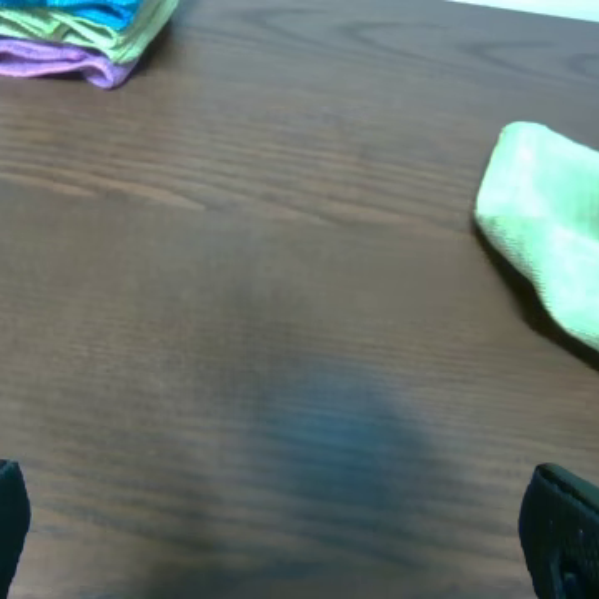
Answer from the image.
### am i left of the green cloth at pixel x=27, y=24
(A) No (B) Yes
A

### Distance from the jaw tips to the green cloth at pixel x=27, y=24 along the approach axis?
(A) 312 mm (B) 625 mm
A

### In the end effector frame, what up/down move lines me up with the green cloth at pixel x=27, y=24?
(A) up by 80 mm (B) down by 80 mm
A

